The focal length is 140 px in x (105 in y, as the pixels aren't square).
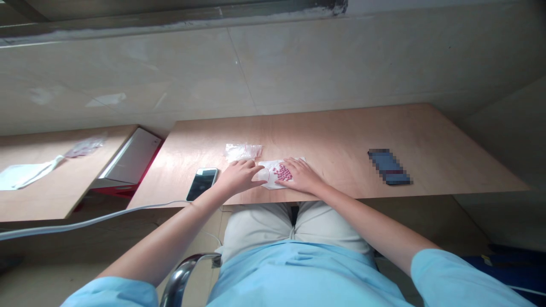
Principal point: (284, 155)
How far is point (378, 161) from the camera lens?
500 mm

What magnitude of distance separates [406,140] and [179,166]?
870 mm

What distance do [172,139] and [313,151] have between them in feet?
2.012

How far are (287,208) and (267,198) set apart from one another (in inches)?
6.02

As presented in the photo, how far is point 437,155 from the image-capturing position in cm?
48.0

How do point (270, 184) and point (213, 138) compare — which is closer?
point (270, 184)

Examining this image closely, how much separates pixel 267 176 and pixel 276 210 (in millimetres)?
160

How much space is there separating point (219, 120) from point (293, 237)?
675 mm

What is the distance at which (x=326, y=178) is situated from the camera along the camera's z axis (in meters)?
0.461

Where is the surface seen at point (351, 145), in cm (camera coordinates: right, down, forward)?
(25.4, -4.9, 52.6)

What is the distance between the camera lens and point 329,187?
0.384 metres

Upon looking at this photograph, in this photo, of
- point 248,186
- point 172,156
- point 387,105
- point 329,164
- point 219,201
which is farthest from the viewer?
point 387,105

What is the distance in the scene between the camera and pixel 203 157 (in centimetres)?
54.1

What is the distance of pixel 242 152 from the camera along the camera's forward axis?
52.1cm

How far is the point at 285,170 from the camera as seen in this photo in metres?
0.482

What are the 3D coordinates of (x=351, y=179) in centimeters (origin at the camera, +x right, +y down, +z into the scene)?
(21.9, 10.3, 45.4)

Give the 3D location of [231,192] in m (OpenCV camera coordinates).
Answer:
(-0.130, 0.120, 0.340)

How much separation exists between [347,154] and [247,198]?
0.400 meters

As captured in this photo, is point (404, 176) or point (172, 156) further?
point (172, 156)

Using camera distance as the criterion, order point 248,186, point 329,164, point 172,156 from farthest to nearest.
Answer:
1. point 172,156
2. point 329,164
3. point 248,186

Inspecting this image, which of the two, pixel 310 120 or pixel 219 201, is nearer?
pixel 219 201

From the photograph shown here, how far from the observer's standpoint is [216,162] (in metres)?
0.522

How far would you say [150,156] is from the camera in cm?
73.1
